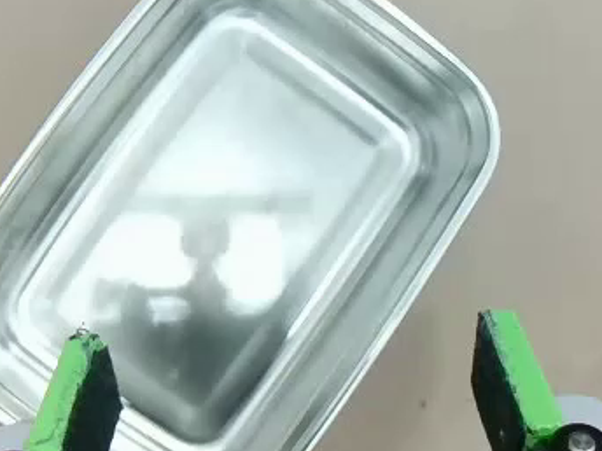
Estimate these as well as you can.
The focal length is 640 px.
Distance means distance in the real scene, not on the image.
The distance of the spot at (x=177, y=63) from the spot at (x=492, y=39) is about 5.6 in.
Measured from the camera, the spot at (x=177, y=63) is 9.8 in away.
With the spot at (x=132, y=55) set to zero depth, the spot at (x=585, y=353) sits at 1.5 in.
The scene depth at the spot at (x=492, y=39) is 10.8 in.
Straight-line distance, the spot at (x=504, y=28) to the spot at (x=574, y=355): 6.1 in.
The estimated depth of the spot at (x=504, y=28) from the camera is 10.9 in.
